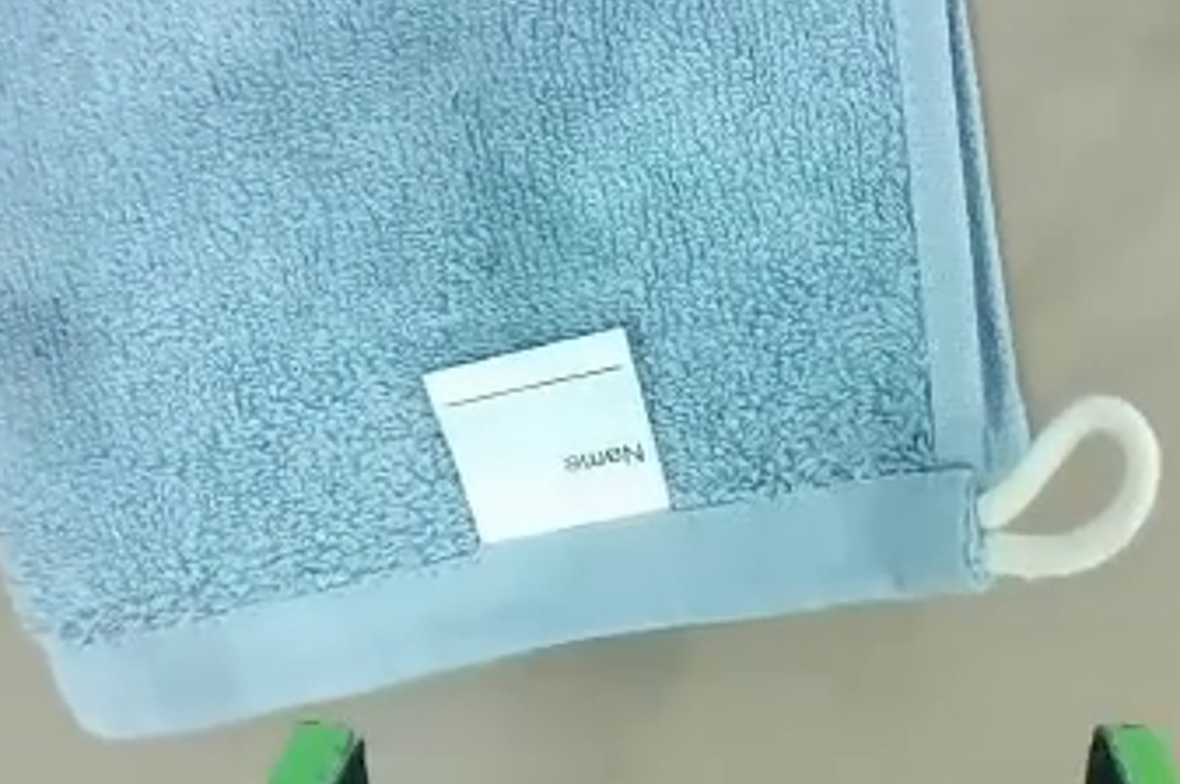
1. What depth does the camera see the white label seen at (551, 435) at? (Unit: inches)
The white label seen at (551, 435) sits about 7.8 in away.
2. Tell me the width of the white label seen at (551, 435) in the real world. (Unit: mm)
Around 31 mm, I'd say.
